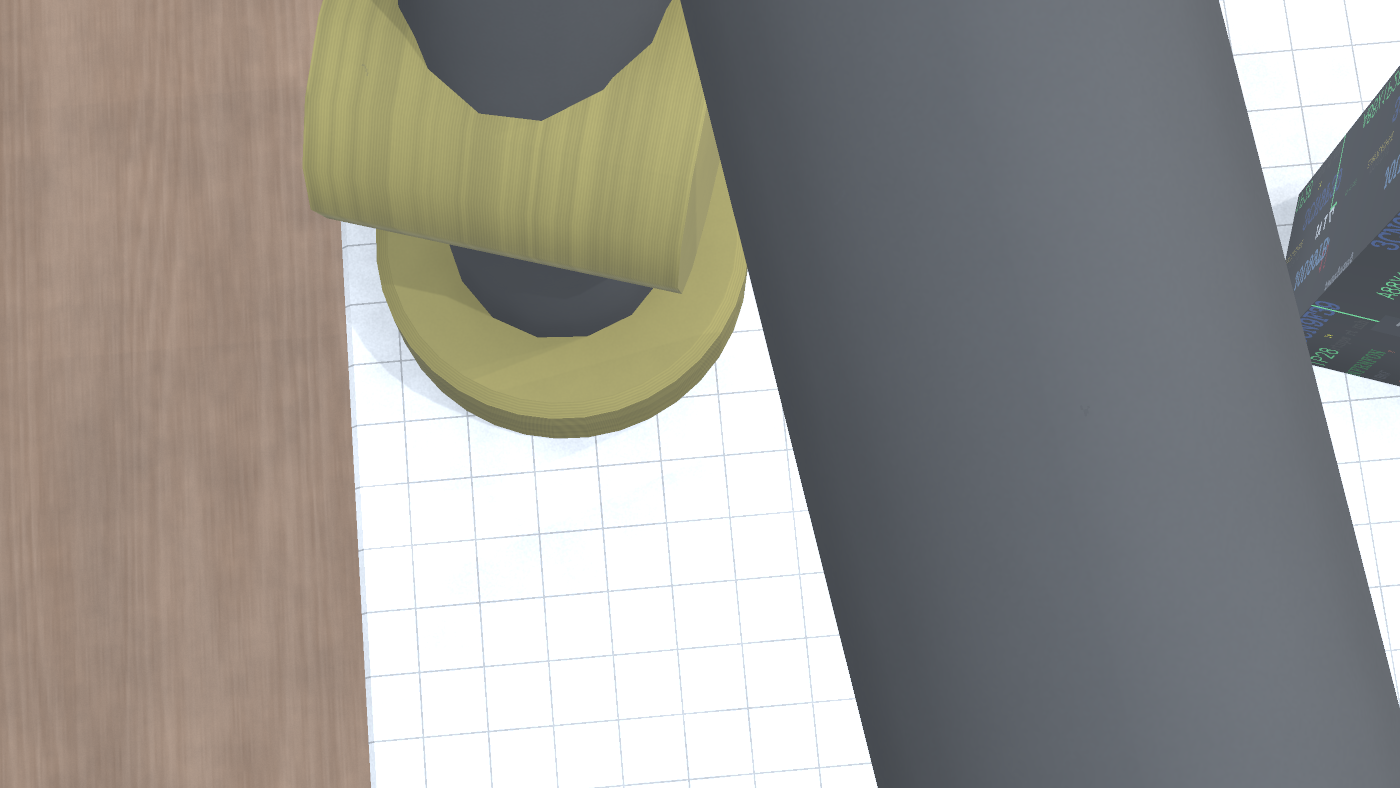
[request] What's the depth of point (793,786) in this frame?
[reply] 69cm
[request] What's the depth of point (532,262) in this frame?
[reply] 61cm
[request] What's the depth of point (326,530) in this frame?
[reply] 161cm
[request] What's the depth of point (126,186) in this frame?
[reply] 167cm
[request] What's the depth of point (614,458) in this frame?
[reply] 71cm
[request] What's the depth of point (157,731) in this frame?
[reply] 158cm
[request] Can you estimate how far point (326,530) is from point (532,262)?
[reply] 103cm
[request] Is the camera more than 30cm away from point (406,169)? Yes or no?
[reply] yes
